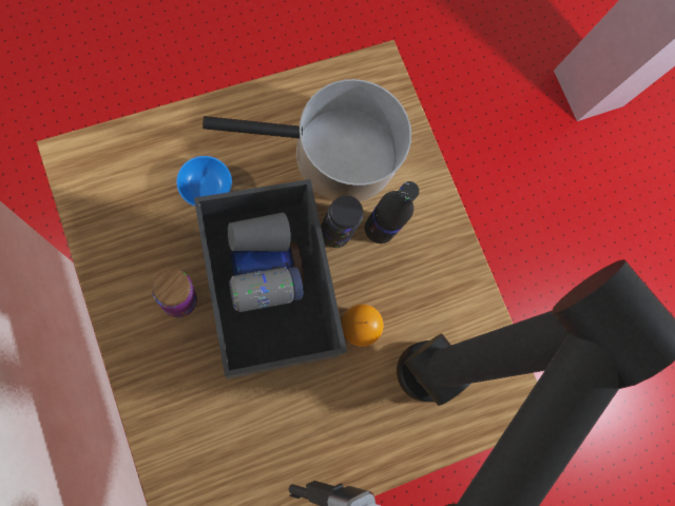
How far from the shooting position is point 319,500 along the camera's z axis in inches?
33.50

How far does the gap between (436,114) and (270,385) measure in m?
1.44

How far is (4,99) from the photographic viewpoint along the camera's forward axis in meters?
2.14

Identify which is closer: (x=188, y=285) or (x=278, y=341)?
(x=188, y=285)

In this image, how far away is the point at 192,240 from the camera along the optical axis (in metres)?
1.21

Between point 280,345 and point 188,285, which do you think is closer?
point 188,285

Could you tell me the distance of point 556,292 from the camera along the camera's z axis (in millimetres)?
2254

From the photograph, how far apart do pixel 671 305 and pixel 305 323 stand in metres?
1.61

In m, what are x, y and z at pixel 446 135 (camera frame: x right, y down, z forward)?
(0.377, -0.407, 2.326)

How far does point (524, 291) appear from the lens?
2239mm

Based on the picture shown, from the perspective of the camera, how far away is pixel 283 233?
3.609 ft

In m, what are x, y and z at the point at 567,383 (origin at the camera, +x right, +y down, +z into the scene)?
(0.212, 0.120, 0.622)

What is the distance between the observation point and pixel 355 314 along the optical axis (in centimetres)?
116.0

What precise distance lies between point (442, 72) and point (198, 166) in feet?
4.57

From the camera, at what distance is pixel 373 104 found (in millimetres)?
1268

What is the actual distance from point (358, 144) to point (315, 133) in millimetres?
85

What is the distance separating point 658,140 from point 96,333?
6.888 ft

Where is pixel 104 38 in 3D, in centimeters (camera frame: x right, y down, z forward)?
(-78.5, -72.4, 223.1)

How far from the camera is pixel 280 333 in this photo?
1.20 meters

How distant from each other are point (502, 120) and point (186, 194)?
4.857 feet
